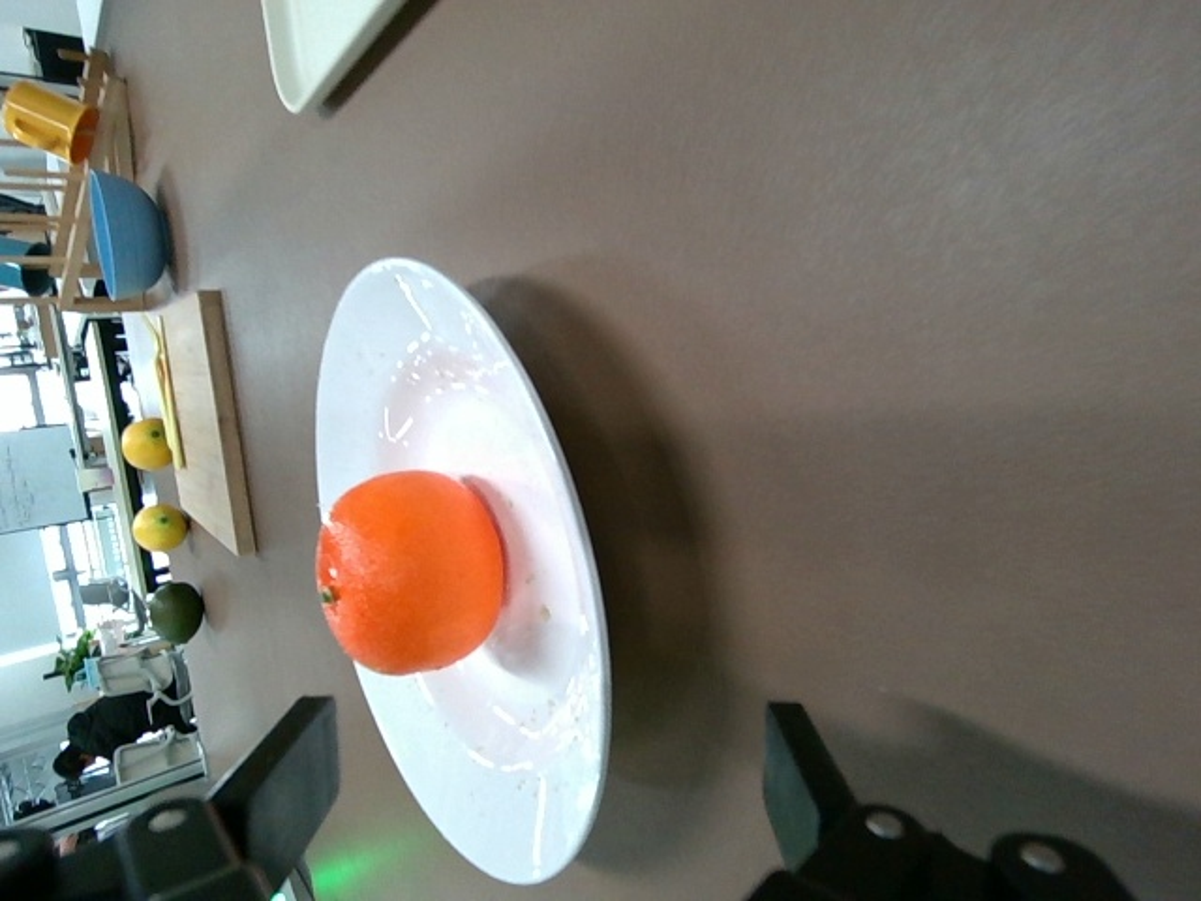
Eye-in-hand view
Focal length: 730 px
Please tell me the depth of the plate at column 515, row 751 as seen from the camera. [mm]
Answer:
255 mm
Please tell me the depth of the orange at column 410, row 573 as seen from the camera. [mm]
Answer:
238 mm
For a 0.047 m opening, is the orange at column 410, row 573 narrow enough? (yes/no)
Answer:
no
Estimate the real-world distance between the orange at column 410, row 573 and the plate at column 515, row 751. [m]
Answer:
0.075 m
